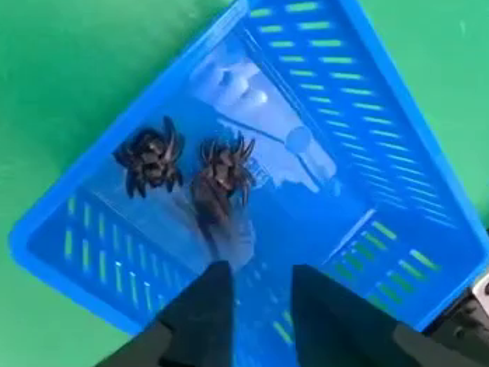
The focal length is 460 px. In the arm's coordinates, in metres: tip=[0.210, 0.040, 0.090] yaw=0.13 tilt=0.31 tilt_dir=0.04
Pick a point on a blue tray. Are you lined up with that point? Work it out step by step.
Blue tray: pixel (329, 119)
Spot straight below the gripper: (197, 190)
Error right in the image: about 0.050 m
Error up in the image: about 0.024 m
Image right, in the arm's axes = (cos(yaw), sin(yaw)) = (cos(0.13), sin(0.13)) = (0.992, 0.130)
Image up, in the arm's axes = (-sin(yaw), cos(yaw)) = (-0.130, 0.992)
Move = error right * image right + error up * image up = 0.050 * (0.992, 0.130) + 0.024 * (-0.130, 0.992) = (0.046, 0.030) m
Target = tip + move = (0.210, 0.040) + (0.046, 0.030) = (0.256, 0.070) m
Distance to move = sqrt(0.046^2 + 0.030^2) = 0.055 m
Lined up (within 0.02 m)? 0.055 >= 0.02, so no
